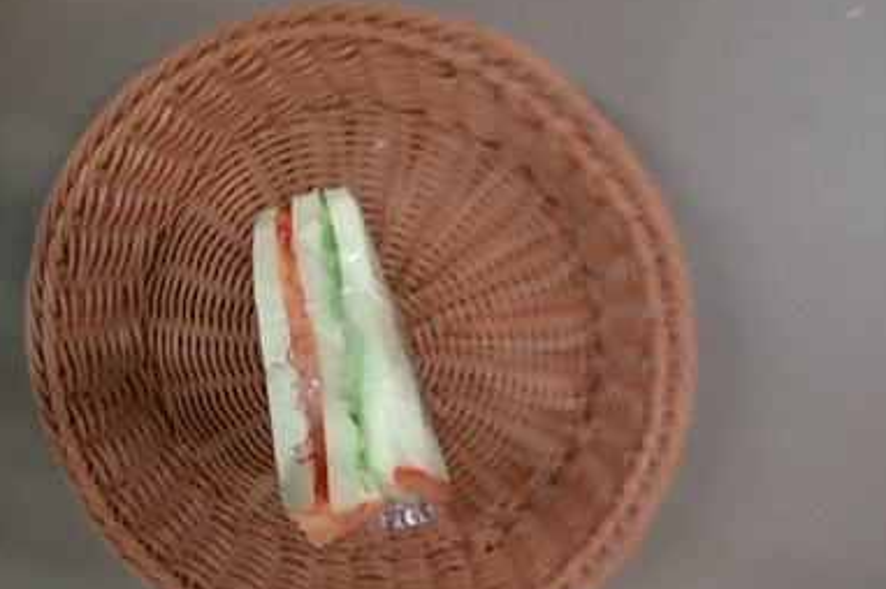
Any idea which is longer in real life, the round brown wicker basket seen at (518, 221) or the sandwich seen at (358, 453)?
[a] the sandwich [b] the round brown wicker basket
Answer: b
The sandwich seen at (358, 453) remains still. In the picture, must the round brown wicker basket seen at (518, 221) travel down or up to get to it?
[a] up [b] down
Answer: b
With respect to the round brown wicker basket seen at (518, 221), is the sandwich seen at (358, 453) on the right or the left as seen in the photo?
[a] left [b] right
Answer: a
